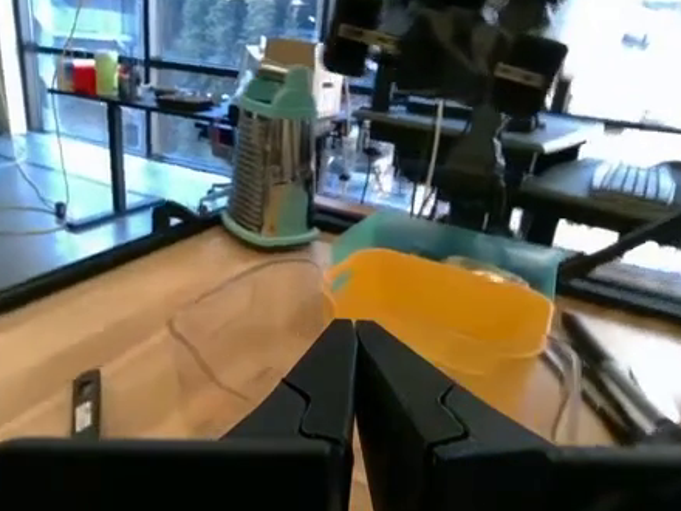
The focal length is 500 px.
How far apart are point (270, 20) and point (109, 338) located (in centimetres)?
339.4

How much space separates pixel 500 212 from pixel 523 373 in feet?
1.211

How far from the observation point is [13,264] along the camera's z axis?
226.0 centimetres

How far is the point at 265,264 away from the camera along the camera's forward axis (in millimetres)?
691

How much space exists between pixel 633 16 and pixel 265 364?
3.139 meters

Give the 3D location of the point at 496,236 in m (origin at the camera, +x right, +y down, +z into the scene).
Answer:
(0.229, -0.029, 0.761)

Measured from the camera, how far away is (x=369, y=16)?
0.373 meters

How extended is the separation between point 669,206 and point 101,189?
10.923 feet

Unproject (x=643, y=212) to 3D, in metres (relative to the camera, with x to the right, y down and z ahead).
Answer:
(0.560, -0.079, 0.968)

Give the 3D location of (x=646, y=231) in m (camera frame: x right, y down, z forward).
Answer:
(0.379, -0.030, 0.649)

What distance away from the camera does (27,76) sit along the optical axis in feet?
13.433

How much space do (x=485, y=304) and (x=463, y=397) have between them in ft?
1.576

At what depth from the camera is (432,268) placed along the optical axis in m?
0.549

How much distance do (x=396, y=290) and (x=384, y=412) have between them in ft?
1.631

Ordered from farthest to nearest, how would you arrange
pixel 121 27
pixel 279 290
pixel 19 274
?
pixel 121 27 → pixel 19 274 → pixel 279 290

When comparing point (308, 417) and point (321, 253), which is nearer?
point (308, 417)

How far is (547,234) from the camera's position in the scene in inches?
41.29

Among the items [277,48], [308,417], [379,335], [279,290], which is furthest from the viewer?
[277,48]

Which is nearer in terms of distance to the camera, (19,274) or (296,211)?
(296,211)

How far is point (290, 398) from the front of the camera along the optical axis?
0.069 metres

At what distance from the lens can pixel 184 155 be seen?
3.735m

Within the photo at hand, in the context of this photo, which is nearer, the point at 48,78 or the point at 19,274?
the point at 19,274

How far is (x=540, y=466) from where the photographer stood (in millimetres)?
37
